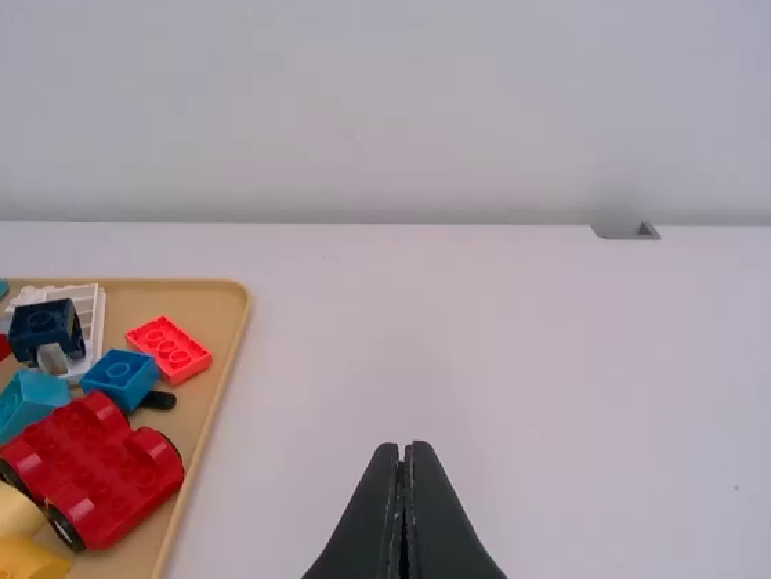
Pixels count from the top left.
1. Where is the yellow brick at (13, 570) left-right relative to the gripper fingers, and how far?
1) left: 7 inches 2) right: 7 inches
1) left: 7 inches
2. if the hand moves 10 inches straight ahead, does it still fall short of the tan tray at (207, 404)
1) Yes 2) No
2) No
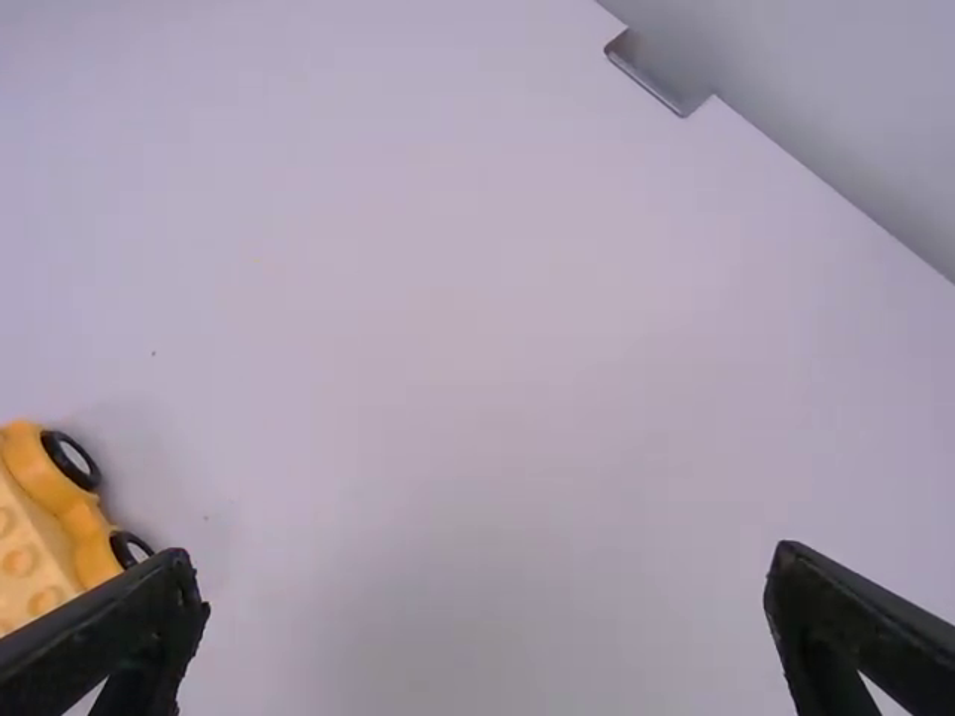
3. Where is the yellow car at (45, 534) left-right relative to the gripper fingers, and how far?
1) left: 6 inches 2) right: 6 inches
1) left: 6 inches
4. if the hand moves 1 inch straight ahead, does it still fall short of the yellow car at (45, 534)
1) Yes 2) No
1) Yes
